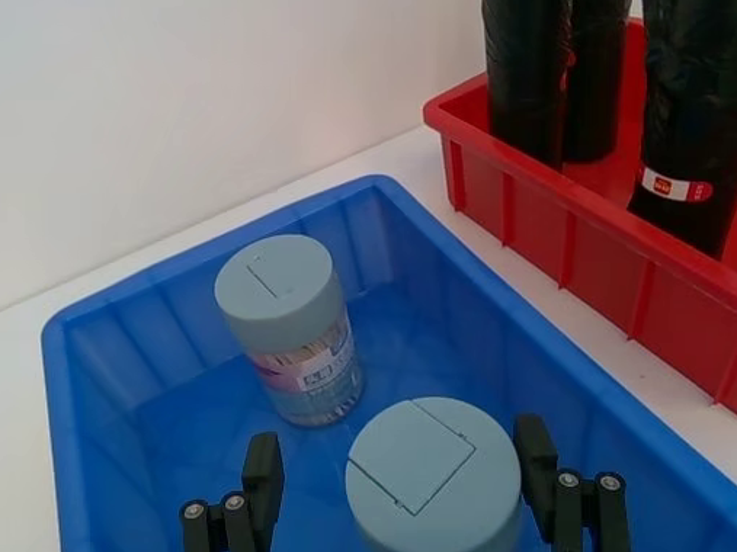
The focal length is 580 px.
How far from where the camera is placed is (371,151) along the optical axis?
0.442 m

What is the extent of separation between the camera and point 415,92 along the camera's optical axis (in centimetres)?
44.0

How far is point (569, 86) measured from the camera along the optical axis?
13.75 inches

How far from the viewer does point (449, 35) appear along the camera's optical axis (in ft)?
1.403

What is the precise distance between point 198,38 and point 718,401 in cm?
33.3

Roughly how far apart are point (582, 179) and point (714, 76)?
172 millimetres

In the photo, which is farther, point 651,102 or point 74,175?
point 74,175

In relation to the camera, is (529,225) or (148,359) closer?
(148,359)

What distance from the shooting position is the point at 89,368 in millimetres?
253

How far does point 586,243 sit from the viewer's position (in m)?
0.274

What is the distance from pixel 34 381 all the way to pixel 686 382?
1.104ft

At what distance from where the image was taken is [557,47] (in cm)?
27.6

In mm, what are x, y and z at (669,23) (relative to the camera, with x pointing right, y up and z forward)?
(113, 95, 209)

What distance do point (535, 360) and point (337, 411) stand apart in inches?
3.81

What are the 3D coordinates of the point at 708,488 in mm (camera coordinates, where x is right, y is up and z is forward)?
(93, -58, 157)

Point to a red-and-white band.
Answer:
(676, 185)

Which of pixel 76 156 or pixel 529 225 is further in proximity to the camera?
pixel 76 156

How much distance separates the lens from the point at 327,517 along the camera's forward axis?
23.9 centimetres
